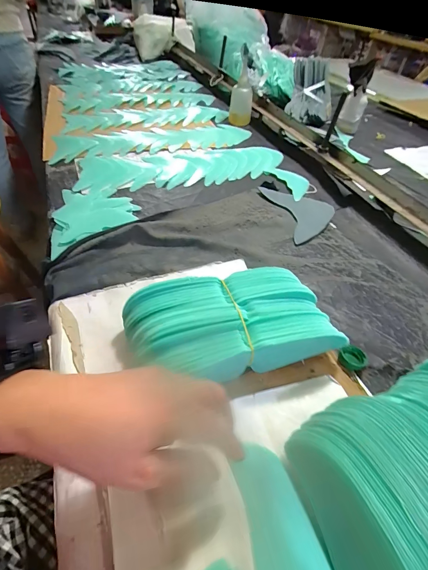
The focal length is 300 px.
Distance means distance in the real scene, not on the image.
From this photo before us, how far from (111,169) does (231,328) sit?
0.486m

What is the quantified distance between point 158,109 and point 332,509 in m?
1.021

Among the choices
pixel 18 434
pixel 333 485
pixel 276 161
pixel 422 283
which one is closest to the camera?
pixel 18 434

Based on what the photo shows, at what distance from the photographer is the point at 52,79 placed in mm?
1074

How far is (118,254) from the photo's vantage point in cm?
47.2

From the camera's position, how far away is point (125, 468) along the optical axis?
0.179 metres

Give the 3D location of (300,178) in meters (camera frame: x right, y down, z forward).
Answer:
(0.195, -0.240, 0.671)

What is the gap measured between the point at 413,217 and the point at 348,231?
4.13 inches

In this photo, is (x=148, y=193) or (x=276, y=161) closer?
(x=148, y=193)

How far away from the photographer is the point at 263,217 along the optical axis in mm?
565

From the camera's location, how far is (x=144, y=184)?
0.620 metres

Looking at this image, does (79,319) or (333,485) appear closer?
(333,485)

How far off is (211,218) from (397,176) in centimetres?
47.6

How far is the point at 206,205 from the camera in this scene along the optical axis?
1.880 feet

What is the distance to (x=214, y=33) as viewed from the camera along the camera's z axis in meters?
1.106

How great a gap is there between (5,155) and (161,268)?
4.863 ft

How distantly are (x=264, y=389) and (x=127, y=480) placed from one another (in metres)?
0.192

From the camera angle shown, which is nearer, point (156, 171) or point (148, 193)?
point (148, 193)

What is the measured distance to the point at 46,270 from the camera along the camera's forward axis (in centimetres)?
44.6

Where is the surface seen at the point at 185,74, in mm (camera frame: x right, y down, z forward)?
(-109, -810, 1147)

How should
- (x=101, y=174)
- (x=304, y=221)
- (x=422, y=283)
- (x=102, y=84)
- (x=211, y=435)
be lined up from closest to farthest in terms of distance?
(x=211, y=435)
(x=422, y=283)
(x=304, y=221)
(x=101, y=174)
(x=102, y=84)

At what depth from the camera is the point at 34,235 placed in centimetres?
145.8

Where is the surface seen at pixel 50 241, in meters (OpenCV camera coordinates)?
(-0.265, -0.070, 0.484)
